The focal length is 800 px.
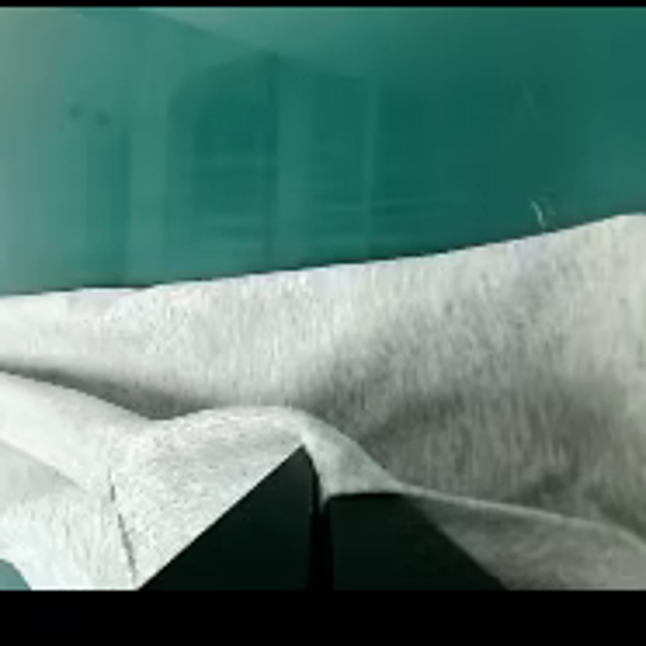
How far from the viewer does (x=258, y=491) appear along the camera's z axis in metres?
0.14

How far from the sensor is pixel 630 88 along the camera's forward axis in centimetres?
21.9

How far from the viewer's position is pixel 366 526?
0.12 meters

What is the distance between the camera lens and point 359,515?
0.13 m

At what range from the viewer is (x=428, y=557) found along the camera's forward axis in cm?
11.2
